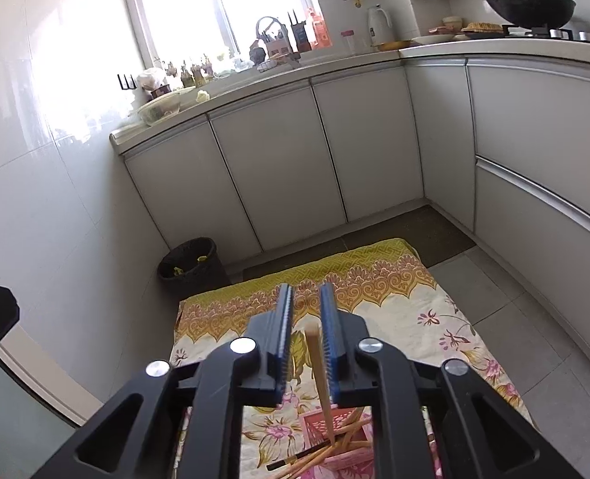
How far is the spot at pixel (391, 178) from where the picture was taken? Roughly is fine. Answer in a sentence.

The camera sees the spot at pixel (391, 178) at a depth of 116 cm.

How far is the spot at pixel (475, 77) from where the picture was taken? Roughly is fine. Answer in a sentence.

The camera sees the spot at pixel (475, 77) at a depth of 57 cm.

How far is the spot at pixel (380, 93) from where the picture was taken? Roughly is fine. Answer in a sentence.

The camera sees the spot at pixel (380, 93) at a depth of 96 cm.

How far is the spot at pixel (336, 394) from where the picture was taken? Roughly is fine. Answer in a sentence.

The camera sees the spot at pixel (336, 394) at a depth of 7 cm.

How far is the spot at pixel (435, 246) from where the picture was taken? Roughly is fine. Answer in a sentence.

The camera sees the spot at pixel (435, 246) at a depth of 105 cm.

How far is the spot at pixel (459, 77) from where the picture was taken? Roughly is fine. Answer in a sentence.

The camera sees the spot at pixel (459, 77) at a depth of 63 cm.

